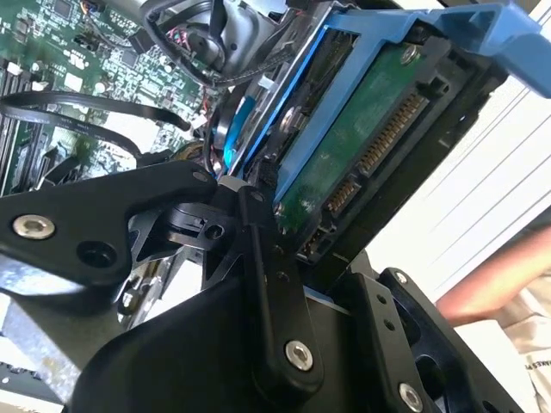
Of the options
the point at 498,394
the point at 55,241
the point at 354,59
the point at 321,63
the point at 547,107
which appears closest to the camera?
the point at 55,241

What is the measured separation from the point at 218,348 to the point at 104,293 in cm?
2.4

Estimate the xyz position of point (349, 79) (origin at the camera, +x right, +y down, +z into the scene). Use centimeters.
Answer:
(2.6, -4.4, 11.8)

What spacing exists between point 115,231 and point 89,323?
19 mm

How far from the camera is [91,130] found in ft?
0.515

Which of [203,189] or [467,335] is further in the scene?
[467,335]

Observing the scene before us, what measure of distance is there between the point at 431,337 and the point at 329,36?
134mm

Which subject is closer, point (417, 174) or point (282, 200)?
point (417, 174)

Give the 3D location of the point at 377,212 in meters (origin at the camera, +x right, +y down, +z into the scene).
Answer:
(0.030, 0.002, 0.100)

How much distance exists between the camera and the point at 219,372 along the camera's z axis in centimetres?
6.1

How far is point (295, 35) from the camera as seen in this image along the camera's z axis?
0.644 ft

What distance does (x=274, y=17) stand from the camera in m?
0.211

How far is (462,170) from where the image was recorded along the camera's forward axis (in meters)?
0.371

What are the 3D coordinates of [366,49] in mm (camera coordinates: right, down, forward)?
(31, -53, 115)

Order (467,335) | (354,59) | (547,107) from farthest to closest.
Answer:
(467,335) → (547,107) → (354,59)

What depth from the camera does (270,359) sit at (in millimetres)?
60

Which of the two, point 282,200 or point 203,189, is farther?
point 282,200

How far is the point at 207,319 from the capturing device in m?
0.069

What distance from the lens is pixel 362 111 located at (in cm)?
10.7

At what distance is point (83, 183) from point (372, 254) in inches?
15.61

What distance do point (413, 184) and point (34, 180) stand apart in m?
0.371

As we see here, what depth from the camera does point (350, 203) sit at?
0.101 meters
